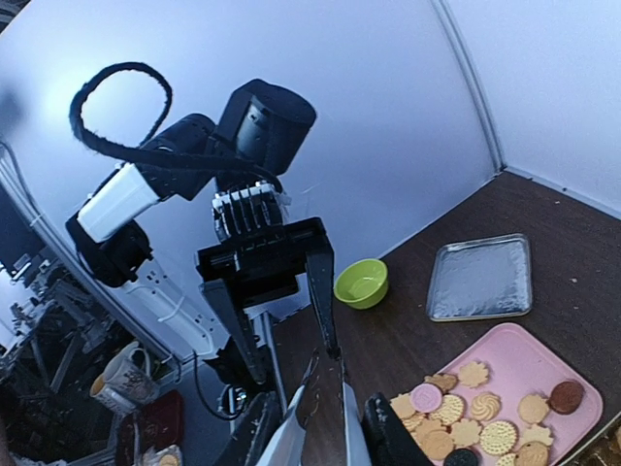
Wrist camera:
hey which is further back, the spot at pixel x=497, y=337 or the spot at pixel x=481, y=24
spot at pixel x=481, y=24
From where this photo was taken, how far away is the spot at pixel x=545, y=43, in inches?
16.5
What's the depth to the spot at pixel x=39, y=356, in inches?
94.7
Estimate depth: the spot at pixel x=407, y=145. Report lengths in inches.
28.0
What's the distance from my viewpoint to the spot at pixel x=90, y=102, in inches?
20.2
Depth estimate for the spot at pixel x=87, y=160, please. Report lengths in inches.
22.0
